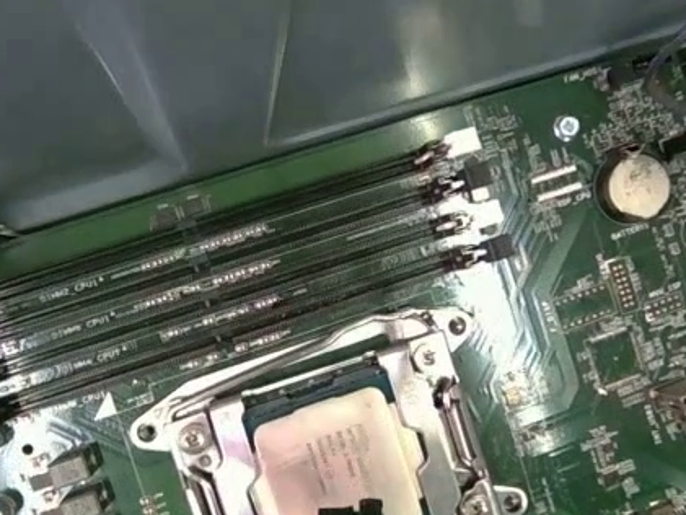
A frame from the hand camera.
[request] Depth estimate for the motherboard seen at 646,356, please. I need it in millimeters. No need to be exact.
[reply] About 203 millimetres from the camera.
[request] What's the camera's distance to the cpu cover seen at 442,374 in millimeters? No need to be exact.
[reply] I'd say 186 millimetres.
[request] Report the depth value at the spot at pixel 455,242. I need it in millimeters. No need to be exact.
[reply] Roughly 189 millimetres from the viewpoint.
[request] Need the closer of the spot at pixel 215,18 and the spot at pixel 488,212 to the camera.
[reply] The nearer one is the spot at pixel 215,18.
